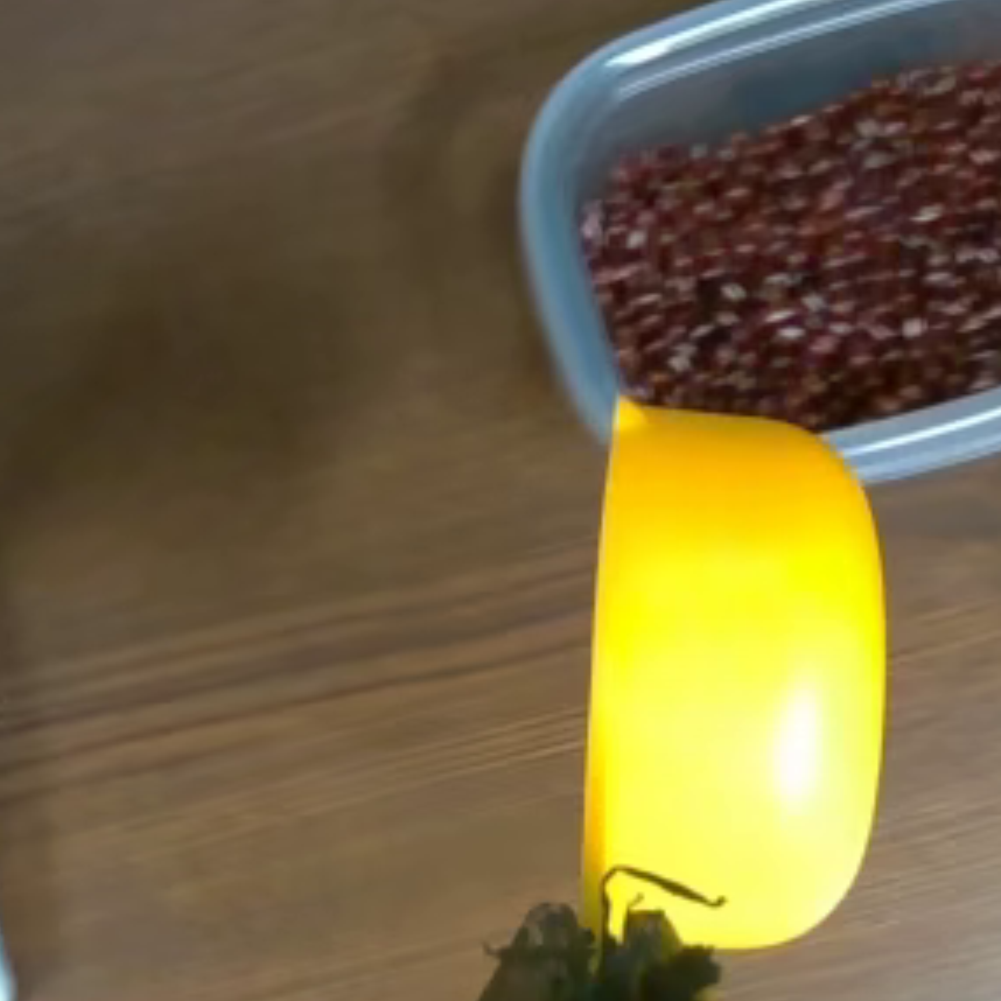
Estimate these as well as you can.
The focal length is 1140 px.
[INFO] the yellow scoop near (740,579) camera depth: 10 cm.
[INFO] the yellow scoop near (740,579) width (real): 3 cm.
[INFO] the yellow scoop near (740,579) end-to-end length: 5 cm.
